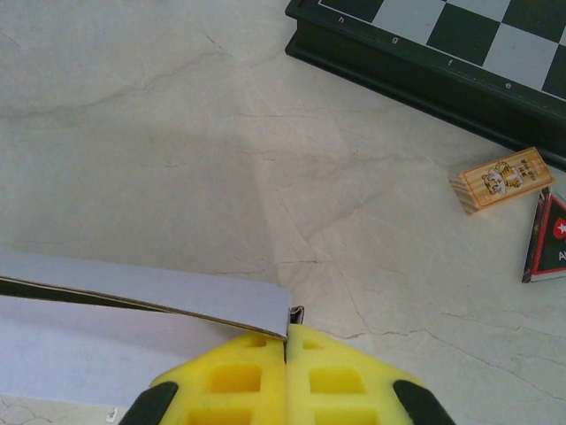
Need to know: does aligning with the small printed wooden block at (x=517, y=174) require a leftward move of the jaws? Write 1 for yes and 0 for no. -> 0
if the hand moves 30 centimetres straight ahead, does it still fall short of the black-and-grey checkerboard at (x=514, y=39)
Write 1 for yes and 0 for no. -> 0
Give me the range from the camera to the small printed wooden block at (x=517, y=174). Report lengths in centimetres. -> 23.5
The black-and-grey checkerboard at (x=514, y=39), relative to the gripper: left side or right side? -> right
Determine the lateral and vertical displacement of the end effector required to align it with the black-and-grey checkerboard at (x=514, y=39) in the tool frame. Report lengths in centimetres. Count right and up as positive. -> [15.7, 7.5]
